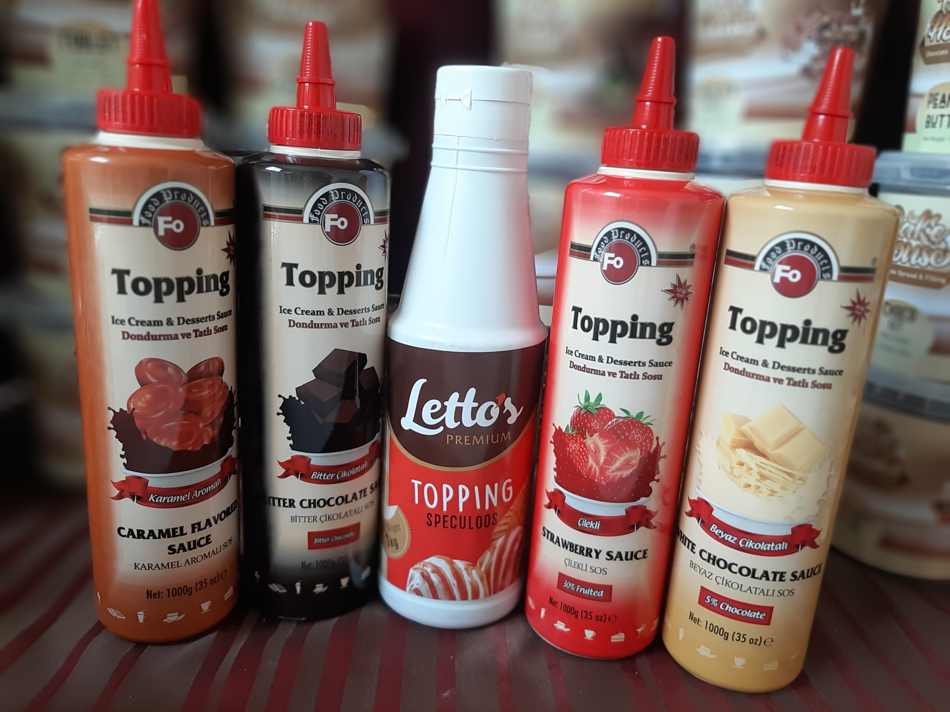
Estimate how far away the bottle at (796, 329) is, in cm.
33.3
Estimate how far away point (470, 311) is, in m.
0.33
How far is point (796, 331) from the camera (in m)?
0.30
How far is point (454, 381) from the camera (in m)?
0.33
